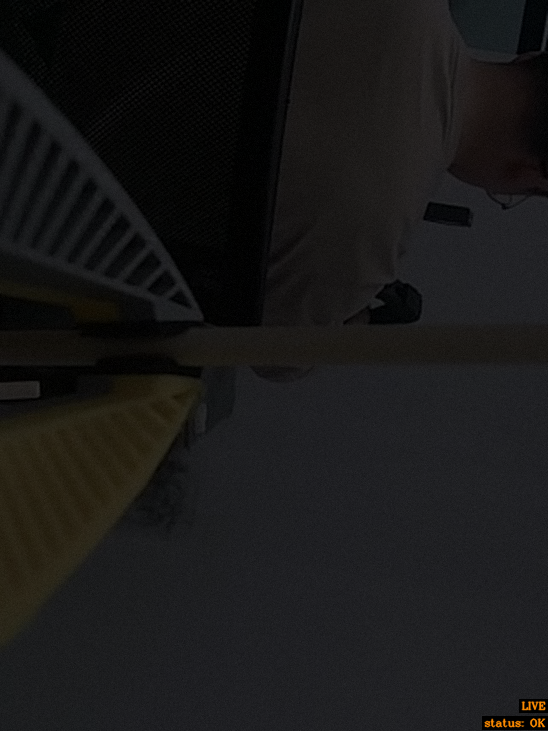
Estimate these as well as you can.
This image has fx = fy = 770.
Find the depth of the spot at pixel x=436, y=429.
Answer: 1977 mm
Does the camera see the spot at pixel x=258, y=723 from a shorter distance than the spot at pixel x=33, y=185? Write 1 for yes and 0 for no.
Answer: 0
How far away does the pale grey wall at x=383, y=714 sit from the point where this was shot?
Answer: 1165 mm
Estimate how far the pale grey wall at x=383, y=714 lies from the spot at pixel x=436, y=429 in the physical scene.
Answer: 927 mm
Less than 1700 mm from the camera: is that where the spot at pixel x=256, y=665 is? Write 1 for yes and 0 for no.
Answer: 1
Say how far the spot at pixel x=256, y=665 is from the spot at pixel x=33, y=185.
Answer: 1217 mm
